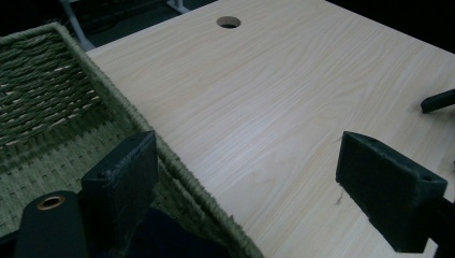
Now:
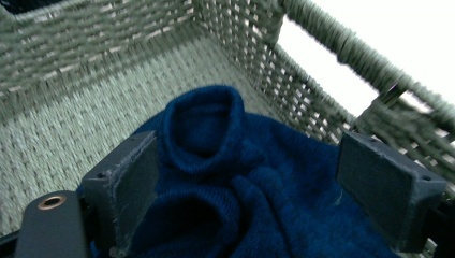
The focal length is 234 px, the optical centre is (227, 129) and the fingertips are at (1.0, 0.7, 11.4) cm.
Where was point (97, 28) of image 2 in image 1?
out of view
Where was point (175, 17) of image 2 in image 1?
[79, 105]
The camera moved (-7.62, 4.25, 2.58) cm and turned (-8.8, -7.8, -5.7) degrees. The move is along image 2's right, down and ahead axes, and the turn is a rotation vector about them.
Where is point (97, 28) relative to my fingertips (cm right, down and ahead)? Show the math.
In image 1: out of view, so can't triangulate
Depth by eye ≈ 24.2 cm
Right of the camera ≈ -13.7 cm
Down from the camera ≈ -10.5 cm
From the fingertips = (right, down, depth) − fingertips = (-13.7, -10.5, 24.2) − (1.0, 0.7, 11.4) = (-14.7, -11.2, 12.8) cm
Between the fingers? no
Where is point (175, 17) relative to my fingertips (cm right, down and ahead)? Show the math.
In image 1: (79, 105)
Lens distortion: small
Corrected for the turn = (79, 105) rotated by (8.8, 7.8, 5.7) degrees = (121, 58)
Parallax in x = 121 − 175 = -54 px
Pixels from centre = 121 − 227 = -106 px
Depth = (focal length × move right − pixels from centre × move ahead) ÷ parallax = (234 × (-7.62) − (-106) × 2.58) ÷ (-54) = (-1783.08 − (-273.48)) ÷ (-54) = -1509.6 ÷ (-54) = 28.0 cm
Right of the camera = (x − centre x) × depth ÷ focal length = (175 − 227) × 28.0 ÷ 234 = -6.2 cm
Down from the camera = (y − centre y) × depth ÷ focal length = (17 − 129) × 28.0 ÷ 234 = -13.4 cm
From the fingertips = (right, down, depth) − fingertips = (-6.2, -13.4, 28.0) − (1.0, 0.7, 11.4) = (-7.2, -14.1, 16.6) cm
Between the fingers? no
